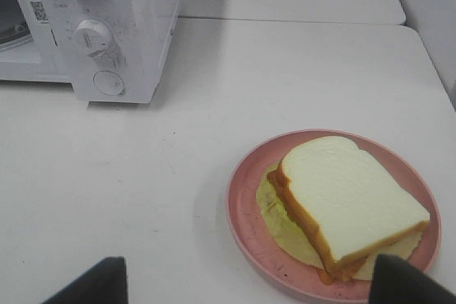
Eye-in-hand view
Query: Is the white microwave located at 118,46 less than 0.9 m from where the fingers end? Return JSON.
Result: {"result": true}
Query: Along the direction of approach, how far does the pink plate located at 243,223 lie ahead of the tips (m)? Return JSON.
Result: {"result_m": 0.27}
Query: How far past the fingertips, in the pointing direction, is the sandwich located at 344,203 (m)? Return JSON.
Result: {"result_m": 0.24}
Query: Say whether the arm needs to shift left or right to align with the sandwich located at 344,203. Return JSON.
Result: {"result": "right"}
